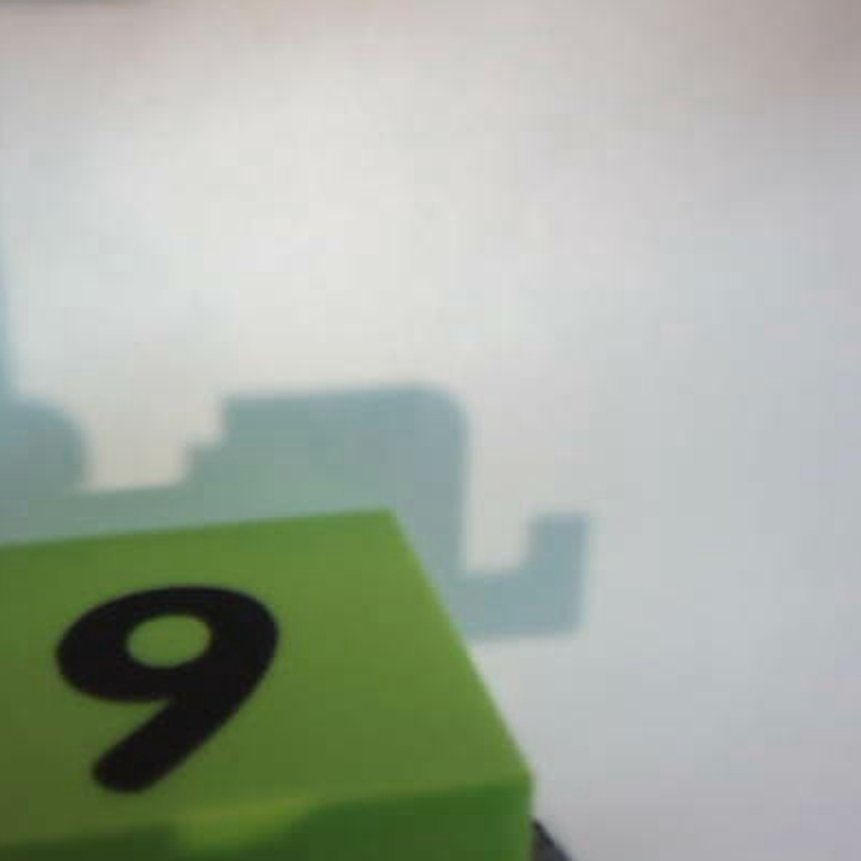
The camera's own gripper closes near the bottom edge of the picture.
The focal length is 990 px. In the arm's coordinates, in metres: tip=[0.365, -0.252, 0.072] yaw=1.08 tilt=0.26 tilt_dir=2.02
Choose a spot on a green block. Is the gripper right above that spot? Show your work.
Green block: pixel (209, 741)
Where the gripper would land: (180, 651)
Offset right in the image ≈ 0.001 m
Offset up in the image ≈ 0.015 m (measured in the arm's xy plane; from this camera angle, the point appears below the landing spot)
Image right, in the arm's axes = (cos(yaw), sin(yaw)) = (cos(1.08), sin(1.08)) = (0.471, 0.882)
Image up, in the arm's axes = (-sin(yaw), cos(yaw)) = (-0.882, 0.471)
Move = offset right × image right + offset up × image up = 0.001 × (0.471, 0.882) + 0.015 × (-0.882, 0.471) = (-0.013, 0.008) m
New position = tip + move = (0.365, -0.252) + (-0.013, 0.008) = (0.352, -0.244) m
Distance to move = √((-0.013)² + 0.008²) = 0.015 m
Lined up (within 0.02 m)? 0.015 < 0.02, so yes
